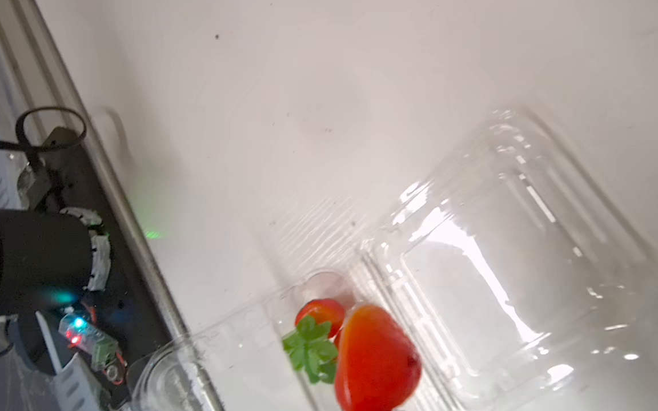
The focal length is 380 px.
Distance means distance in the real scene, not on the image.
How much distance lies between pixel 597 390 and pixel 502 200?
8.9 centimetres

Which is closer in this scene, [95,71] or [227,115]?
[227,115]

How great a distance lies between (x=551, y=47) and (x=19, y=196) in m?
0.42

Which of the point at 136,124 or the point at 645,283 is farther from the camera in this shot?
the point at 136,124

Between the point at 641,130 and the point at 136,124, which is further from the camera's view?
the point at 136,124

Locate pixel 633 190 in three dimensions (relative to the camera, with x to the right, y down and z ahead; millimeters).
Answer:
(134, -6, 155)

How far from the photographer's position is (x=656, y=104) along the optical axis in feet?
0.51

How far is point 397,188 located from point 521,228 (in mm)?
65

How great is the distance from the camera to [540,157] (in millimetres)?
174

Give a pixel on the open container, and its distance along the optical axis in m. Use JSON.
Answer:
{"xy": [517, 270], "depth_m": 0.173}

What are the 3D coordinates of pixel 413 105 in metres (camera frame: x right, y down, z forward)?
(0.047, -0.050, 0.207)

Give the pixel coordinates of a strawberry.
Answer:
(374, 365)

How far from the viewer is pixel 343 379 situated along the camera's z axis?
95 millimetres

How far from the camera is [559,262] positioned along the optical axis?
0.542 ft

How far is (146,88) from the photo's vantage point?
1.017ft

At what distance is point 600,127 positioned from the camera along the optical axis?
0.16 m

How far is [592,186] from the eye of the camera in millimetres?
163

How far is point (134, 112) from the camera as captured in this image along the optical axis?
12.31 inches
